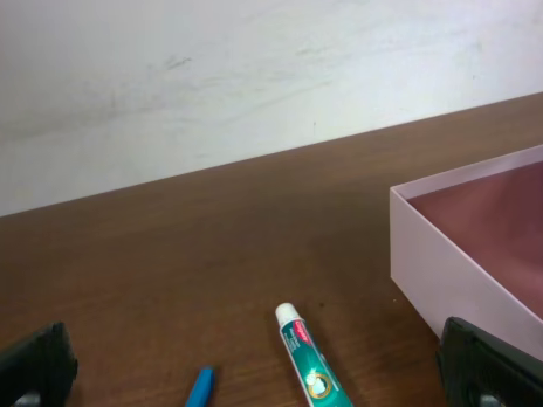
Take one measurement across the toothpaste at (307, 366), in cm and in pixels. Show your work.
Physical size ≈ 2.0 cm
Edges: (297, 372), (324, 357)
Size in the image = √((324 − 297)² + (372 − 357)²) = 31 px
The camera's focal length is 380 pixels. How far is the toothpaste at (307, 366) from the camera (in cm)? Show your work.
Depth = focal length × physical size / size in the image = 380 × 2.0 / 31 = 24.5 cm
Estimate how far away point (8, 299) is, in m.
0.413
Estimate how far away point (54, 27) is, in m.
0.487
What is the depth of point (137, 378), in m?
0.294
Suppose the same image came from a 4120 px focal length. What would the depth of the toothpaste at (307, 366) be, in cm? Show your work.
Depth = focal length × physical size / size in the image = 4120 × 2.0 / 31 = 265.8 cm
